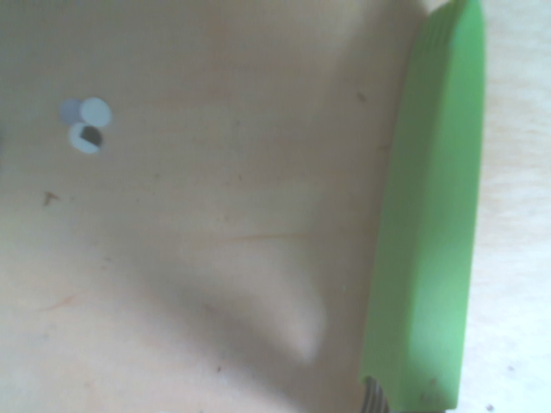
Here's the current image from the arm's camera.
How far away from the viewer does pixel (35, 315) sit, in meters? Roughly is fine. 0.17
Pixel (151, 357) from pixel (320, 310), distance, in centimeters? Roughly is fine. 6
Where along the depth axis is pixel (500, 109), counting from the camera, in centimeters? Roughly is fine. 16
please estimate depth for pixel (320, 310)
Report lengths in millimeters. 168
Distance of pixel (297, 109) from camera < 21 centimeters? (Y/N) Y
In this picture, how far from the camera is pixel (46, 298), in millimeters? 169
